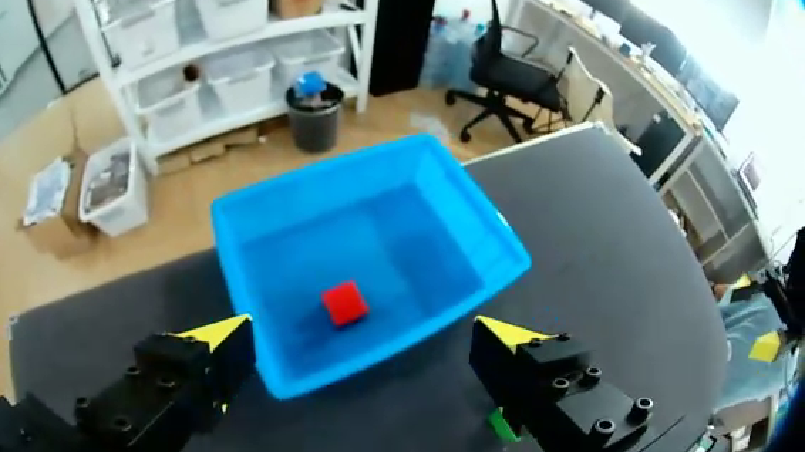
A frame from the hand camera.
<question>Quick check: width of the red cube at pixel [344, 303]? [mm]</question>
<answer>29mm</answer>
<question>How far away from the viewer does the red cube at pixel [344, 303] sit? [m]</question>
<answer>0.237m from the camera.</answer>
